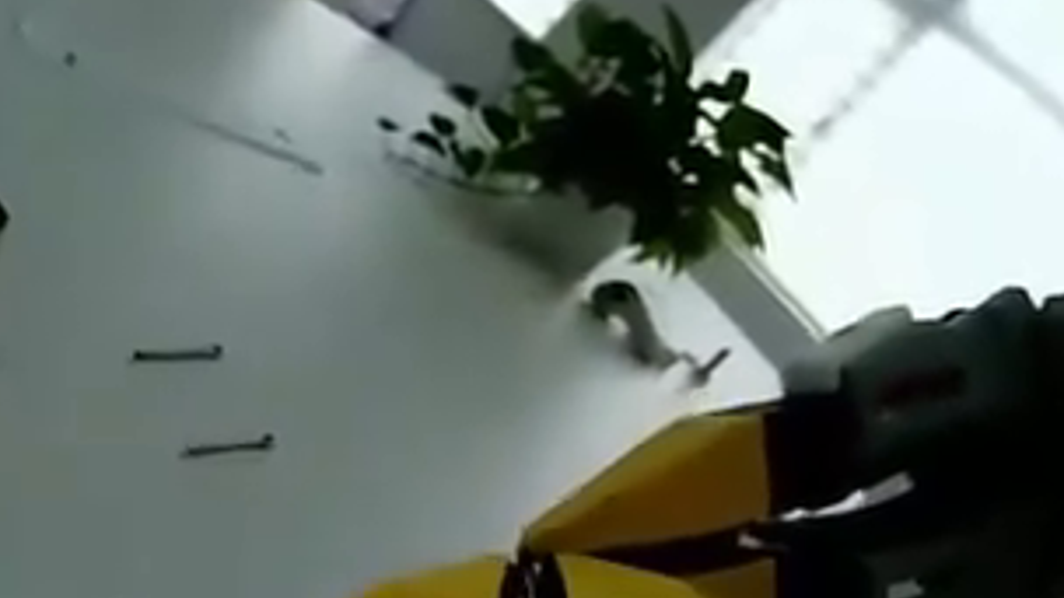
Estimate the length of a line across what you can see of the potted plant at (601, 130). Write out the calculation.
Real size: about 37.9 cm
Edge pixels: (517, 43), (713, 248)
Size in the image = sqrt((713 - 517)^2 + (248 - 43)^2) = 284 px
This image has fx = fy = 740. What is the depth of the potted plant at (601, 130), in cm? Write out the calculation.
Depth = focal length * real size / size in the image = 740 * 37.9 / 284 = 98.8 cm
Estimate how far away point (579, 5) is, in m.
3.163
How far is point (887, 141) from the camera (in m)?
2.418
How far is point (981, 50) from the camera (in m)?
2.291
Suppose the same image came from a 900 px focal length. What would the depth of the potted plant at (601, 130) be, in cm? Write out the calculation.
Depth = focal length * real size / size in the image = 900 * 37.9 / 284 = 120.1 cm
